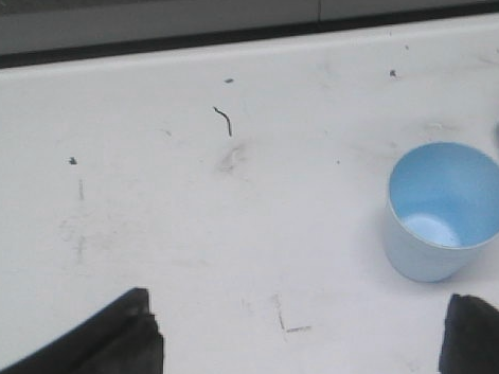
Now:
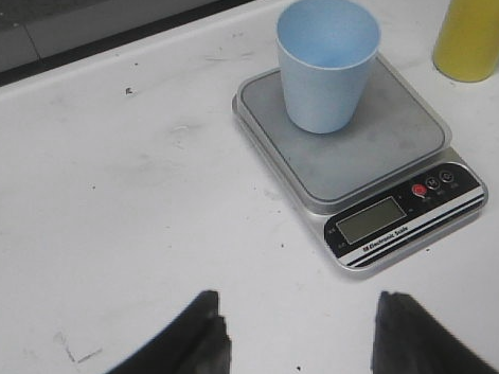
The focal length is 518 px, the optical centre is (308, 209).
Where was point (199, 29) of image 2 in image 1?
[480, 25]
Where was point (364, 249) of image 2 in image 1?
out of view
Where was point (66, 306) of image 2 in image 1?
[287, 270]
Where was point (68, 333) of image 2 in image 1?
[284, 297]
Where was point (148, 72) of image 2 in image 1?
[417, 59]
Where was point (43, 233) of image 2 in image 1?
[283, 192]
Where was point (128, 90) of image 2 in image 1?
[393, 73]
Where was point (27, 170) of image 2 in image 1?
[282, 126]
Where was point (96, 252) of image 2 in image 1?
[326, 227]
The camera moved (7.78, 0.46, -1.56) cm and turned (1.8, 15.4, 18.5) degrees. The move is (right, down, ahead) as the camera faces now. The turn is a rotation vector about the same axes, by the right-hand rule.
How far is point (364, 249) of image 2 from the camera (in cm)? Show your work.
In image 1: out of view, so can't triangulate
Depth ≈ 39.1 cm
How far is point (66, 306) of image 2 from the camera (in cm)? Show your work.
In image 1: (287, 270)
Lens distortion: small
Corrected for the turn = (287, 270) rotated by (-1.8, -15.4, -18.5) degrees = (169, 316)
Disparity in x = 169 - 66 = 103 px
Pixels from centre = 169 - 308 = -139 px
Depth = (focal length * move right - pixels from centre * move ahead) / disparity = (518 * 7.78 - (-139) * (-1.56)) / 103 = (4030.04 - 216.84) / 103 = 3813.2 / 103 = 37.0 cm
